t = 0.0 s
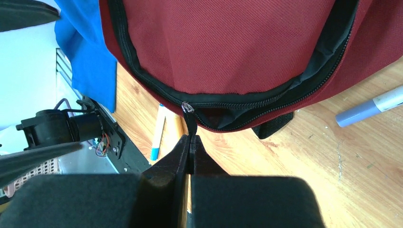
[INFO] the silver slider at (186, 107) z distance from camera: 16 centimeters
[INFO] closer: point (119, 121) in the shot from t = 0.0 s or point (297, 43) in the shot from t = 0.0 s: Point (297, 43) in the shot from t = 0.0 s
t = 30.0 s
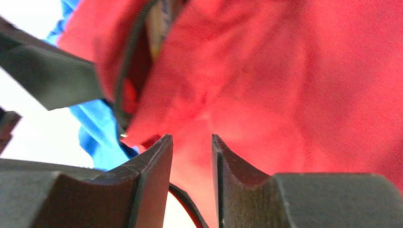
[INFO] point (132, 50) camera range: 16 centimeters
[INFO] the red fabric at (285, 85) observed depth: 15 centimeters
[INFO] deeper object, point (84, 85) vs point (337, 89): Point (84, 85)
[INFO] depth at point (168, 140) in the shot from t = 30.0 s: 13 centimeters
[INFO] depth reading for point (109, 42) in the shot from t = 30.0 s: 16 centimeters
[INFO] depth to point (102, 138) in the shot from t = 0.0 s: 51 centimeters
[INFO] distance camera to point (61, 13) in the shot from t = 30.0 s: 53 centimeters
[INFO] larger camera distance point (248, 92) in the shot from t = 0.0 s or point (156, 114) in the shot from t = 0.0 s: Point (156, 114) in the shot from t = 0.0 s
